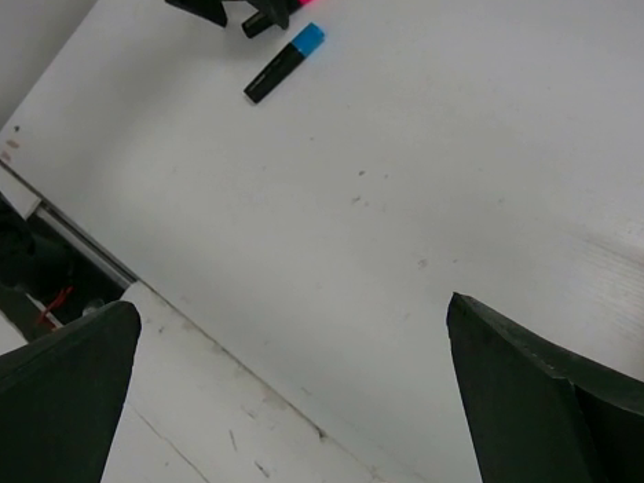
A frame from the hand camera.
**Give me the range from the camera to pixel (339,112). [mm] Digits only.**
544

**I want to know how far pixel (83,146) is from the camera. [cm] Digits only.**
67.5

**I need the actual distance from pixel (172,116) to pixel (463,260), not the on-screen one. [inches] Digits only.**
15.0

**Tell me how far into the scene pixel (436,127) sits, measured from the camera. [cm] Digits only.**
49.7

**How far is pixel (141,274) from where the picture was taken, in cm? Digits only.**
56.7

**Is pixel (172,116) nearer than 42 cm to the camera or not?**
No.

